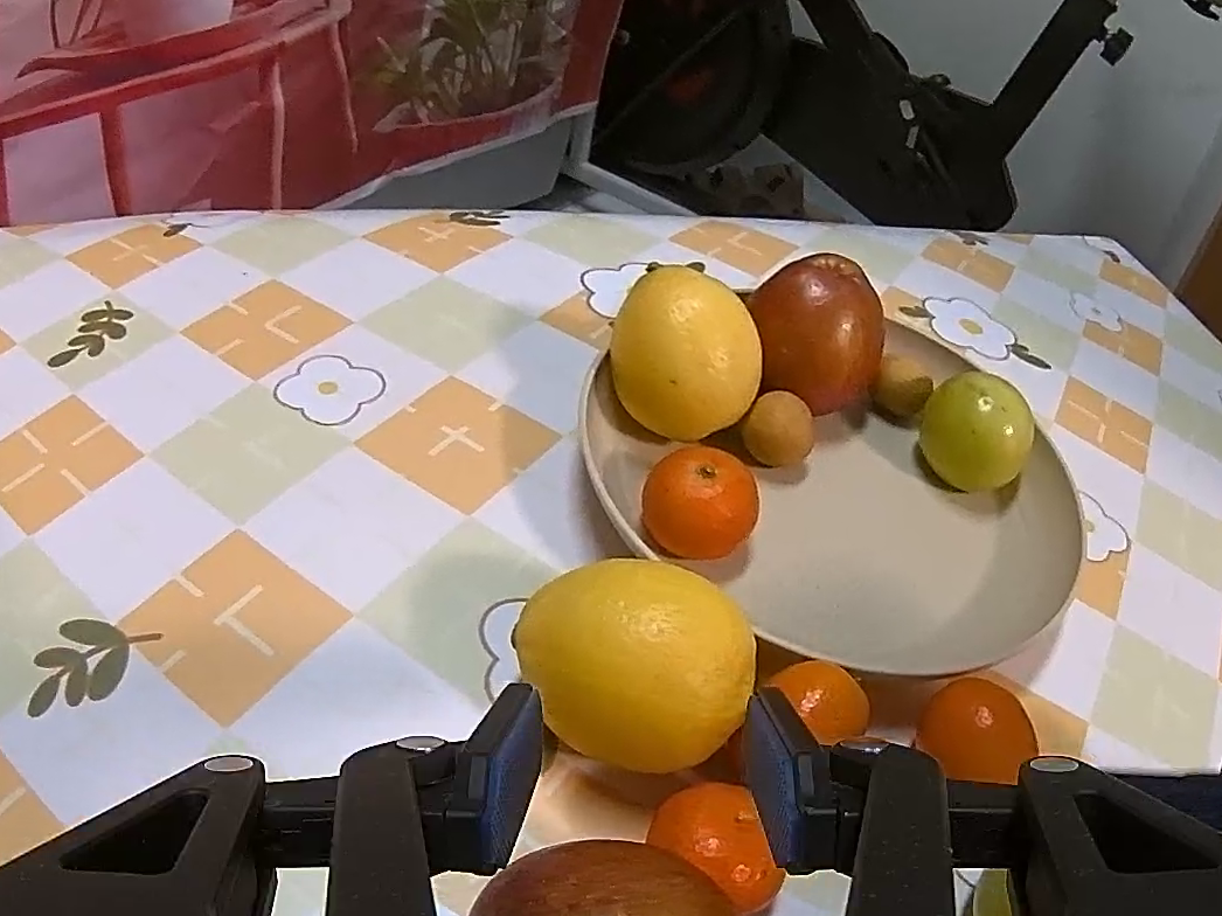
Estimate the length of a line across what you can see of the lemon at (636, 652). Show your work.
True size ≈ 5.8 cm
Edges: (592, 563), (692, 765)
Size in the image = √((692 - 592)² + (765 - 563)²) = 225 px
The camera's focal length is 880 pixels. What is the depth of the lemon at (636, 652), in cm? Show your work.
Distance from the camera = focal length × true size / size in the image = 880 × 5.8 / 225 = 22.7 cm
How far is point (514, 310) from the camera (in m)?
0.382
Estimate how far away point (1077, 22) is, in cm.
90.7
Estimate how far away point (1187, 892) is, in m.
0.062
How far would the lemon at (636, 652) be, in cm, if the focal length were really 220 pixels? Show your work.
Distance from the camera = focal length × true size / size in the image = 220 × 5.8 / 225 = 5.7 cm
